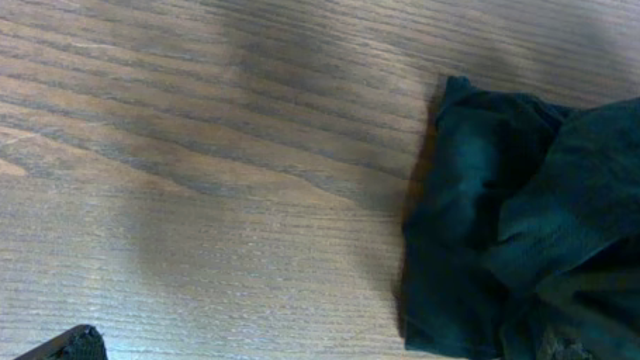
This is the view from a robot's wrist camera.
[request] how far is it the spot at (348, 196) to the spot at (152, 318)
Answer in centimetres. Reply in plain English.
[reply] approx 11.4 cm
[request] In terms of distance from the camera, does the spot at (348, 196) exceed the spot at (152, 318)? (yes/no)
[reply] Yes.
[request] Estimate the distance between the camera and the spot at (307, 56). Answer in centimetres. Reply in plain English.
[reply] Around 25.4 cm.
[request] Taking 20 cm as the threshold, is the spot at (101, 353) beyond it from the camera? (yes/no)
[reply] No.
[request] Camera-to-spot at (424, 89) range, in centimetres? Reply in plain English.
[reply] 26.9 cm from the camera.
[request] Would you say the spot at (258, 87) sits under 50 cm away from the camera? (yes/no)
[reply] Yes.
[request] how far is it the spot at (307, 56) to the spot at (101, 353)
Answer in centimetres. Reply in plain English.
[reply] 19.4 cm or so.
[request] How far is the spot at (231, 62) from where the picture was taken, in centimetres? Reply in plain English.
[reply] Roughly 24.2 cm.
